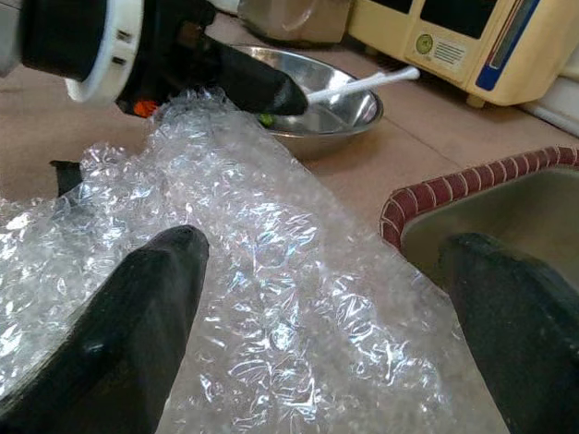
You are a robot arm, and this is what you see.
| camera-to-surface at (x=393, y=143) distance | 28.6 centimetres |
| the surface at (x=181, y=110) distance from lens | 16.1 centimetres |
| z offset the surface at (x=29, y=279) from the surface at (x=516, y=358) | 3.4 centimetres |
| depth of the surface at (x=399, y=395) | 8.8 centimetres |
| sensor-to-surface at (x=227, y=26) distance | 44.7 centimetres |
